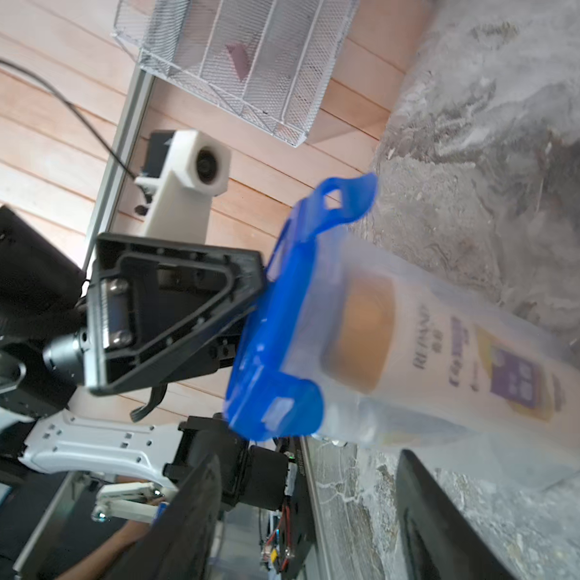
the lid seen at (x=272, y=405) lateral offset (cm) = left 1.2
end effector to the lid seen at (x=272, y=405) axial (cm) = 1.0
